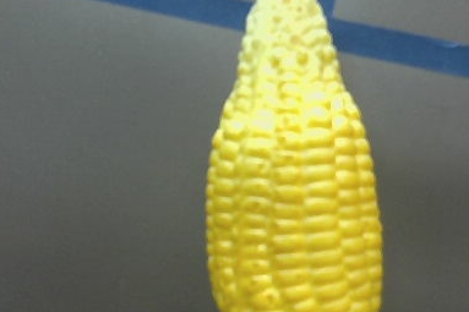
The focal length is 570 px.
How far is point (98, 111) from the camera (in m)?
0.193
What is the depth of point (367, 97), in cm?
18.0
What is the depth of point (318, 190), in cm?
12.4
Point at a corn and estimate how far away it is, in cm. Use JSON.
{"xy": [292, 201], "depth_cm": 12.3}
